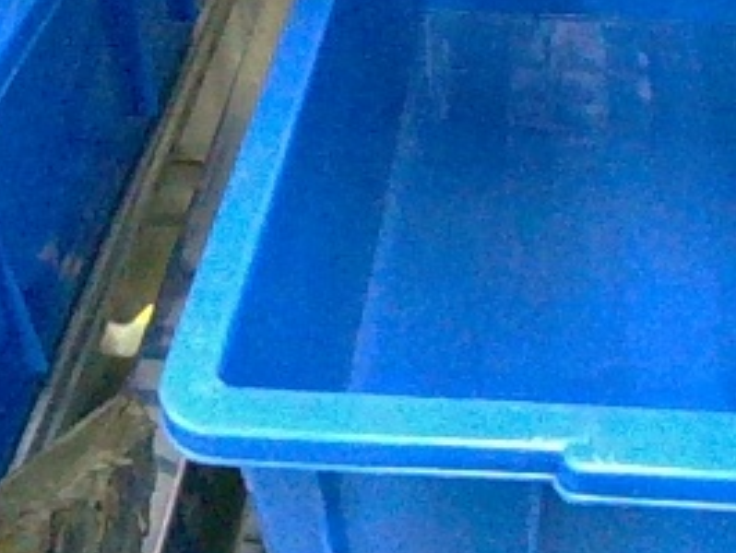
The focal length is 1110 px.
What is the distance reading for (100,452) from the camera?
0.093 m

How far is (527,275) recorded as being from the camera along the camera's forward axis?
59.0cm

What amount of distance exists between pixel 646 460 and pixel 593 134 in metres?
0.402

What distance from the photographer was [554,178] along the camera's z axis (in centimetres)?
64.1

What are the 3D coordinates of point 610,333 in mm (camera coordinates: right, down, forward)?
(124, 29, 558)

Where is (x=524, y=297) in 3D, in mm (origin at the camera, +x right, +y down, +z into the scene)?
(83, 10, 579)

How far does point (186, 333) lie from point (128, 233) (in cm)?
24.3

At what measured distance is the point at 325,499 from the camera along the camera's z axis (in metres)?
0.355

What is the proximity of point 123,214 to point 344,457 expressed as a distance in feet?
1.011

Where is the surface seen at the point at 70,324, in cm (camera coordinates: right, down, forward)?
(-14.3, 2.2, 55.9)

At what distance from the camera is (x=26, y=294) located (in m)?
0.512

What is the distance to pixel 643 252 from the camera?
59.4cm

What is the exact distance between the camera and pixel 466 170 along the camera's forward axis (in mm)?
653

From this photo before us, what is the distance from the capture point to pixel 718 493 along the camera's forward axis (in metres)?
0.296

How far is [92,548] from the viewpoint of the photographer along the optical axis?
91 millimetres

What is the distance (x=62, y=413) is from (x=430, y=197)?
24.0 cm

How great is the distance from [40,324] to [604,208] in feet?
0.999
